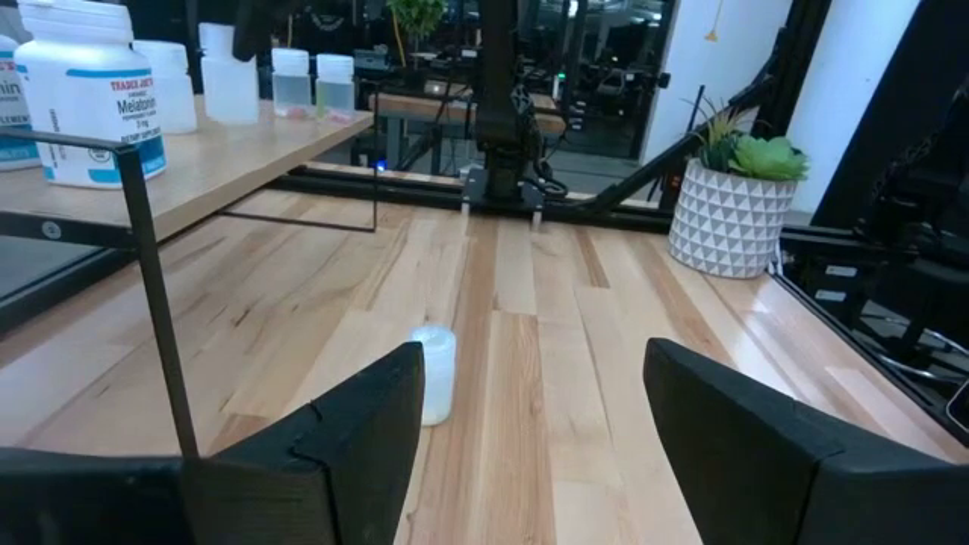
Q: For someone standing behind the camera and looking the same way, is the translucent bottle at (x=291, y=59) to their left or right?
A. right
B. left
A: B.
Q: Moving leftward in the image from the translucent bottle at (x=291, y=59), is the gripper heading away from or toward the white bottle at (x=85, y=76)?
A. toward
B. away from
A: A.
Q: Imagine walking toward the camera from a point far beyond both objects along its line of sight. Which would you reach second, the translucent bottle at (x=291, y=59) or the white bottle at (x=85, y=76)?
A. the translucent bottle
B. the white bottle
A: B.
